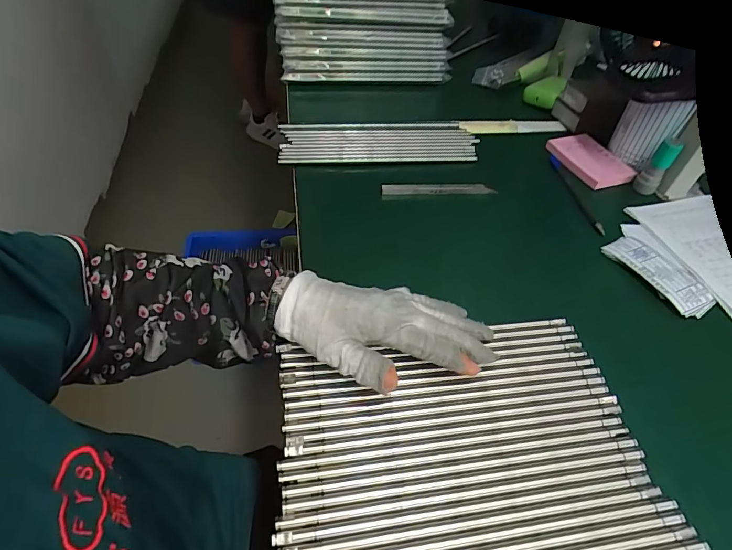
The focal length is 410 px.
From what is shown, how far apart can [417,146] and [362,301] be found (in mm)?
293

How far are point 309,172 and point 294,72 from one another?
0.756 feet

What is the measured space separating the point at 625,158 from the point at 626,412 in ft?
1.173

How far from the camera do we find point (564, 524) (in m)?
0.254

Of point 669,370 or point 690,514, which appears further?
point 669,370

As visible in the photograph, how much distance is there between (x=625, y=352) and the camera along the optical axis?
1.179ft

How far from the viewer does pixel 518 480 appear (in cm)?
27.0

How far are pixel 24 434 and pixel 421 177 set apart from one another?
424 millimetres

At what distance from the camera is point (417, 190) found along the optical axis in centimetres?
46.8

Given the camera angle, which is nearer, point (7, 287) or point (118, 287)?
point (7, 287)

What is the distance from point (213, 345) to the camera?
1.058 ft

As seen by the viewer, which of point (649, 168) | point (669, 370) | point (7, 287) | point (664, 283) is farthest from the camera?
point (649, 168)

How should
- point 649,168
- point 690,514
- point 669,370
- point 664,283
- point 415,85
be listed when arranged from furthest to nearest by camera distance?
point 415,85
point 649,168
point 664,283
point 669,370
point 690,514

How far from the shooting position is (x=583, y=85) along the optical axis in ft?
1.802

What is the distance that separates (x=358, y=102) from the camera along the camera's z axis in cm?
67.8

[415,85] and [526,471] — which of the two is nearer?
[526,471]

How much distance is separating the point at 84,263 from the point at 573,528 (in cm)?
37.0

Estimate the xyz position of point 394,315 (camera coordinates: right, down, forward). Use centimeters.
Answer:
(2.0, 2.9, 29.7)

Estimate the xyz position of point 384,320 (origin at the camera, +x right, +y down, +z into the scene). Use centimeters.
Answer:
(1.3, 3.2, 29.2)

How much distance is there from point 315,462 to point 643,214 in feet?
1.453

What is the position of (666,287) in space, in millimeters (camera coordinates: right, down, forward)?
(284, 12, 388)

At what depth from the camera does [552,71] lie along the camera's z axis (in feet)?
2.274

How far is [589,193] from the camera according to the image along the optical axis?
49.3 cm
